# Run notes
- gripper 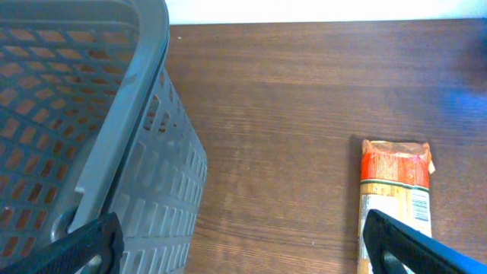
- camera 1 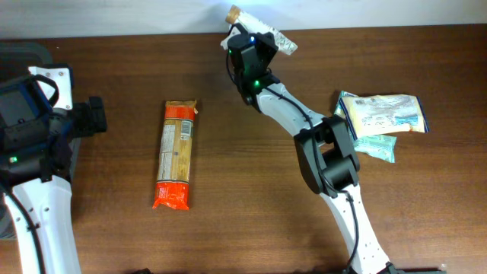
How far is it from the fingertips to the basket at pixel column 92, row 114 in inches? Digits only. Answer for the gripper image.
15.9

